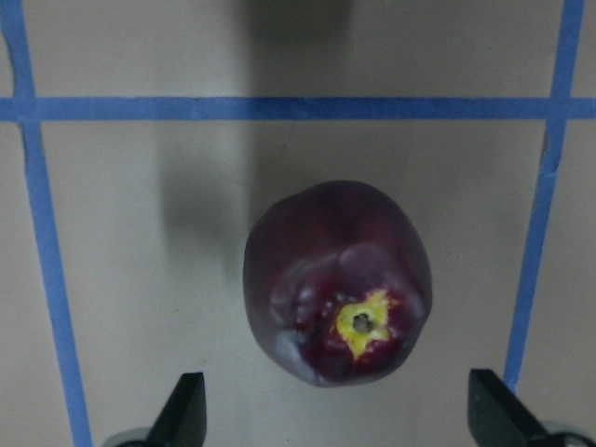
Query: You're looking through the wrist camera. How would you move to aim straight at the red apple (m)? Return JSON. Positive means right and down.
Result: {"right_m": 0.001, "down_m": -0.033}
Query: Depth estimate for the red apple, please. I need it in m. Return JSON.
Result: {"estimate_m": 0.153}
